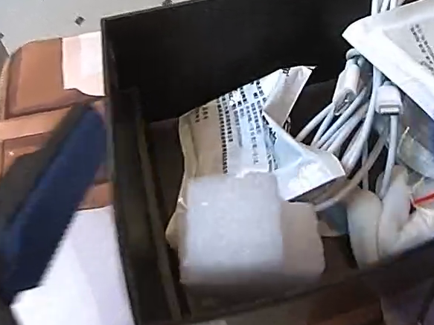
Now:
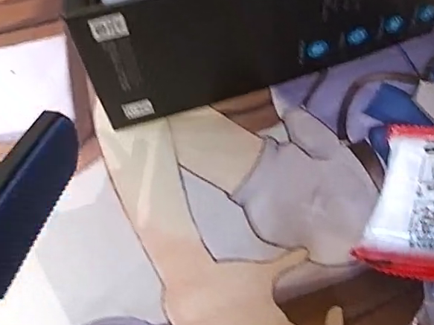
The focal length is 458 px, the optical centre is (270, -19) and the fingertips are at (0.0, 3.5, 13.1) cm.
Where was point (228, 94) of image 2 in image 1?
[331, 314]
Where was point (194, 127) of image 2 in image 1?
out of view
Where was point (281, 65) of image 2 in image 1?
[401, 287]
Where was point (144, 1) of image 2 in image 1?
[256, 298]
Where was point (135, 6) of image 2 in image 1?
[248, 311]
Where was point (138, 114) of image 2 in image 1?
out of view
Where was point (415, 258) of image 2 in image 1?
out of view
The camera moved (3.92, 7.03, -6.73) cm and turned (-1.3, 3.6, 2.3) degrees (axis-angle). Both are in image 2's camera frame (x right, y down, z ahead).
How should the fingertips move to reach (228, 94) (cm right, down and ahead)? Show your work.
Match in image 1: (331, 314)
Lens distortion: too large to triangulate
Depth by eye ≈ 20.9 cm
Right of the camera ≈ -2.0 cm
Down from the camera ≈ 5.3 cm
From the fingertips = (right, down, depth) - fingertips = (-2.0, 5.3, 20.9) - (0.0, 3.5, 13.1) = (-2.0, 1.8, 7.8) cm
Between the fingers? no
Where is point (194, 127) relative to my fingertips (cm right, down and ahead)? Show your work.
Match in image 1: out of view, so can't triangulate
Depth by eye ≈ 20.1 cm
Right of the camera ≈ -3.5 cm
Down from the camera ≈ 6.7 cm
From the fingertips = (right, down, depth) - fingertips = (-3.5, 6.7, 20.1) - (0.0, 3.5, 13.1) = (-3.5, 3.2, 7.0) cm
Between the fingers? no
